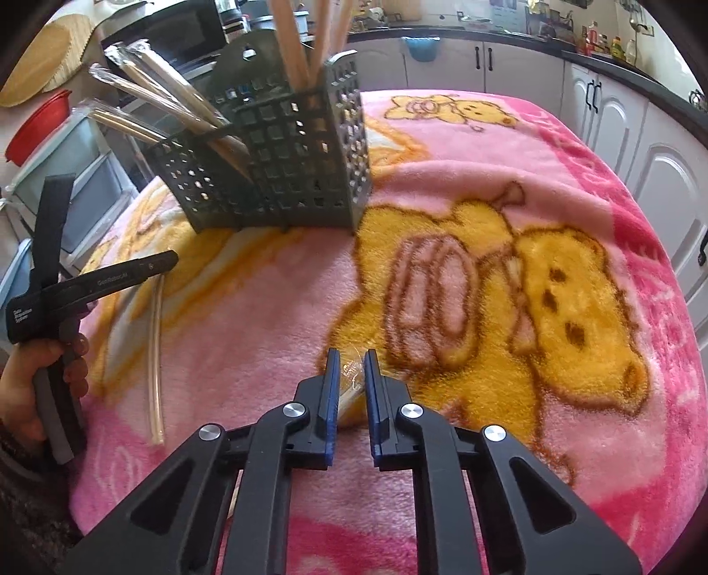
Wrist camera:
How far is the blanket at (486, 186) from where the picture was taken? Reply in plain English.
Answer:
The depth of the blanket at (486, 186) is 0.188 m.
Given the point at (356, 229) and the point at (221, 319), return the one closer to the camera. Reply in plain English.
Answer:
Looking at the point at (356, 229) and the point at (221, 319), what sits nearer the lens is the point at (221, 319).
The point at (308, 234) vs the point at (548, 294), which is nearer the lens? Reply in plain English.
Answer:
For the point at (308, 234) versus the point at (548, 294), closer to the camera is the point at (548, 294).
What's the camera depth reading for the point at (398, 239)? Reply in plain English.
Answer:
From the look of it, the point at (398, 239) is 0.178 m from the camera.
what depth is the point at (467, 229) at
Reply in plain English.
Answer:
The point at (467, 229) lies at roughly 0.173 m from the camera.
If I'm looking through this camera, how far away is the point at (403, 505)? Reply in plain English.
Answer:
The distance between the lens and the point at (403, 505) is 0.087 m.
